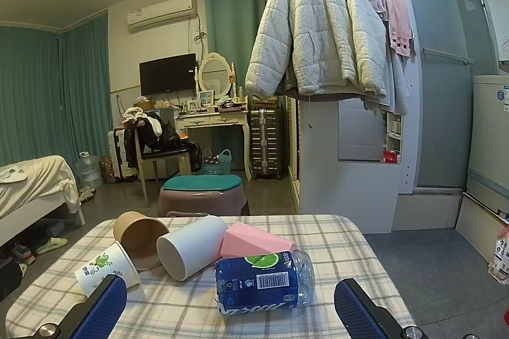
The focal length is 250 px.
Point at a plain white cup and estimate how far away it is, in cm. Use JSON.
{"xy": [185, 250], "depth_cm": 32.8}
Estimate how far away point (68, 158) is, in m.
3.228
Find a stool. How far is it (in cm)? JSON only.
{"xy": [185, 194], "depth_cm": 87.5}
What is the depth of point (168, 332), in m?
0.259
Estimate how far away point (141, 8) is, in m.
2.237
